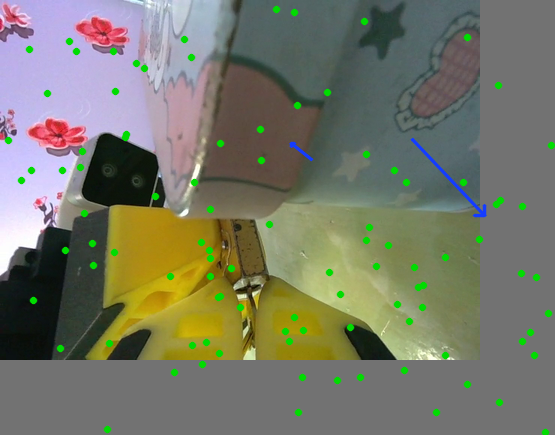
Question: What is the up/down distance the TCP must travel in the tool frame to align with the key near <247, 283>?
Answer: Up 0.4 inches.

